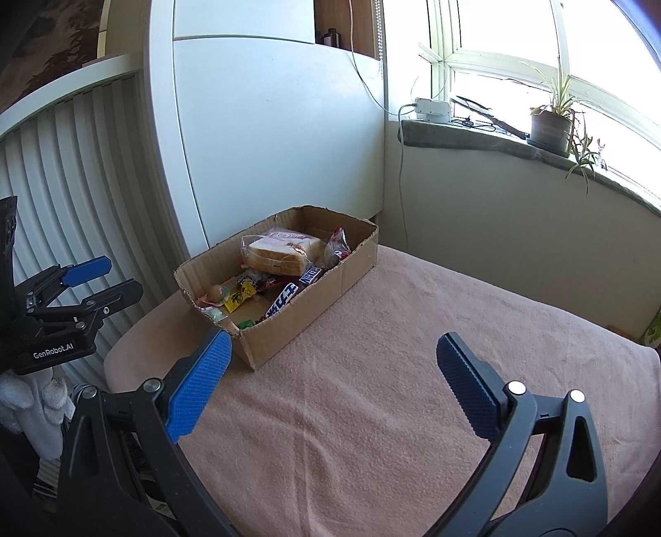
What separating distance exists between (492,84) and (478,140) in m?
0.801

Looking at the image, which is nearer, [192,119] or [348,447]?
[348,447]

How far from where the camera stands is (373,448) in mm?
169

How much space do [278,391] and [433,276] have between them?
263mm

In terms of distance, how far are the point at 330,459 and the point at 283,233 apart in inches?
11.43

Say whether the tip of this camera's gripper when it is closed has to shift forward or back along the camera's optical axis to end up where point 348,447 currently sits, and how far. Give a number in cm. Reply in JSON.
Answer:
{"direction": "forward", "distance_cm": 4.2}

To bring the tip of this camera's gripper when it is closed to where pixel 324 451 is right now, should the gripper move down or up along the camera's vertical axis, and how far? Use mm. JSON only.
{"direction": "down", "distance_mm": 122}

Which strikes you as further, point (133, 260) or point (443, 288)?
point (133, 260)

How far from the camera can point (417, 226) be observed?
0.787m

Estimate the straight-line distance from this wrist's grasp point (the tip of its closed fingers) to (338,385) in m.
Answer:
0.128

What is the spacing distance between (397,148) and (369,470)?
786mm

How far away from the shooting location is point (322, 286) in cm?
27.8

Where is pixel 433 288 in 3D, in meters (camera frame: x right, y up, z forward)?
(0.143, -0.038, 0.335)

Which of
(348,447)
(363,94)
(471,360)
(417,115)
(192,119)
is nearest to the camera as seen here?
(471,360)

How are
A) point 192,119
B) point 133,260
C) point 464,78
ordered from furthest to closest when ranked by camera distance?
point 464,78
point 133,260
point 192,119

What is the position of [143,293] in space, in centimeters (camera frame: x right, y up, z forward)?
(-39.1, -6.9, 42.2)

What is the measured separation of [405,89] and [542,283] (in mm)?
782

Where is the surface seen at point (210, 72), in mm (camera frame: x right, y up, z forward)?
(-183, 284, 273)

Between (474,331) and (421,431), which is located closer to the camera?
(421,431)

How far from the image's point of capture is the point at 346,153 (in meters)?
0.611

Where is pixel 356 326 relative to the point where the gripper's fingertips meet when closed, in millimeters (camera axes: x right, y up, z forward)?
(28, -41, 162)

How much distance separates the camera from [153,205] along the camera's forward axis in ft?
1.281

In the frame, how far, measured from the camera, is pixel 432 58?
91.3 cm

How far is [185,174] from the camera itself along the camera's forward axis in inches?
12.30

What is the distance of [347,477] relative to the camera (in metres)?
0.148

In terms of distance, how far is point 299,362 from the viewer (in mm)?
250

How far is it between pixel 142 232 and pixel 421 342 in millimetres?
503
